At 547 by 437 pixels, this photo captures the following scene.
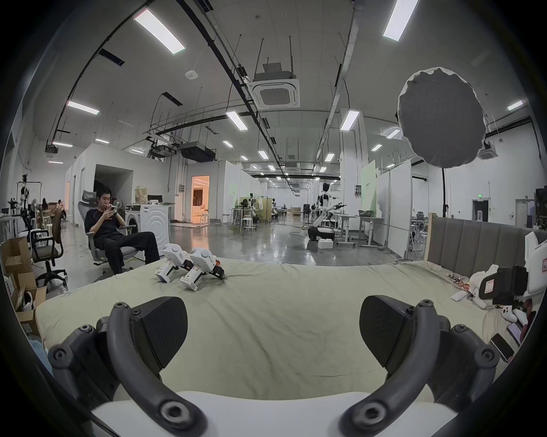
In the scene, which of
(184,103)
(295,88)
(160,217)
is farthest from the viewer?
(184,103)

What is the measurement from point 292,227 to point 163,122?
7.249 m

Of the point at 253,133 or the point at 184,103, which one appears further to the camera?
the point at 253,133

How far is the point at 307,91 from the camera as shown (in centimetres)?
423.7

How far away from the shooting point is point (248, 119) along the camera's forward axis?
5439mm

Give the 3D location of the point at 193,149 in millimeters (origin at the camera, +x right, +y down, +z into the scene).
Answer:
(-3284, -2841, 5663)

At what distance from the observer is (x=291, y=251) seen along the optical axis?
322.1cm

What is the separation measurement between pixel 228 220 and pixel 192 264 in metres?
6.182

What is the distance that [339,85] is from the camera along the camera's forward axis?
9.830 feet

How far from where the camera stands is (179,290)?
0.582 meters

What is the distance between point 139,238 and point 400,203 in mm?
3926

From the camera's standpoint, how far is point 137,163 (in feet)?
15.593

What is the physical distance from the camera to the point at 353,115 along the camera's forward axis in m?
3.302

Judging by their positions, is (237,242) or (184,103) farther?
(184,103)

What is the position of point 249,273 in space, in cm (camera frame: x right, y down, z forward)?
(-13.3, 29.6, 84.5)

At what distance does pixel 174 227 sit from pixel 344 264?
580.6cm

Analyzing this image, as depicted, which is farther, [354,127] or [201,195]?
[201,195]

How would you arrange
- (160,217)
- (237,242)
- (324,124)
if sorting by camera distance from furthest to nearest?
(324,124)
(237,242)
(160,217)

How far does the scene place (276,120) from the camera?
20.148 ft

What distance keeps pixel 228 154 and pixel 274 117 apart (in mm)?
2828

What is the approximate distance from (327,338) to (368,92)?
20.058 ft

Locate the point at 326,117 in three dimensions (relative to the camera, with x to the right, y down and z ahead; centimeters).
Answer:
(212.2, -408.3, 543.9)

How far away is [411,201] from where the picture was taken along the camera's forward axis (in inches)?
79.06
